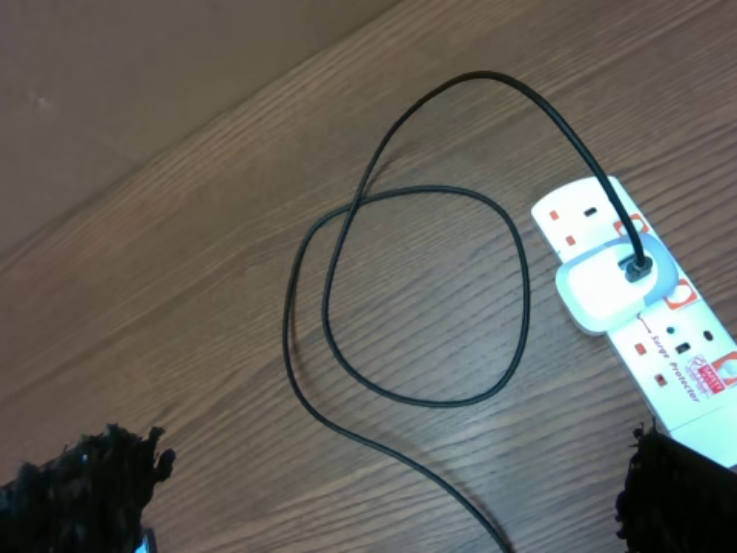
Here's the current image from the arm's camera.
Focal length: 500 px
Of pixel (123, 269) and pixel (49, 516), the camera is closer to pixel (49, 516).
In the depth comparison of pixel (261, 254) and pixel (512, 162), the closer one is pixel (512, 162).
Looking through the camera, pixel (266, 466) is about 0.418 metres away.
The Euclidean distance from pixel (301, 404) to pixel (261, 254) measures 0.143 metres.
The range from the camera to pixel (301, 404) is 0.418 metres.
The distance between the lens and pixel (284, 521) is 0.402 metres.
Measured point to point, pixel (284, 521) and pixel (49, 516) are 0.371 metres apart.
